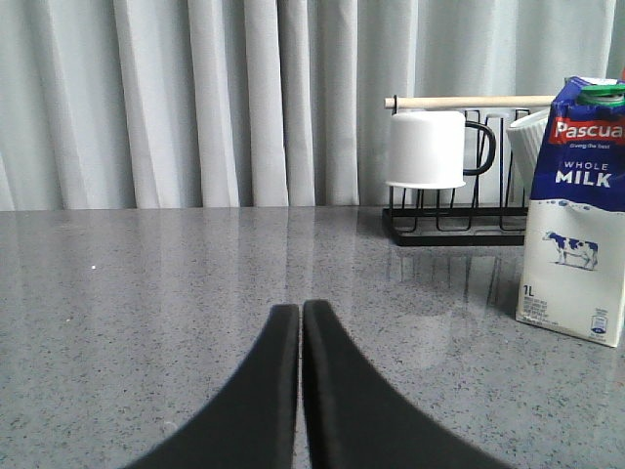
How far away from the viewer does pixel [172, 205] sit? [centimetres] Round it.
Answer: 79 centimetres
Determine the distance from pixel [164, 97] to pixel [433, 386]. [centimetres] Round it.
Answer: 60 centimetres
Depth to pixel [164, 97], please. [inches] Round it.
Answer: 29 inches
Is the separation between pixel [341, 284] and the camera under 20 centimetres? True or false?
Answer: false
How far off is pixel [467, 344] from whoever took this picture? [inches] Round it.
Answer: 15 inches
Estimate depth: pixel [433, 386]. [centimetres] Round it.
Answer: 33 centimetres
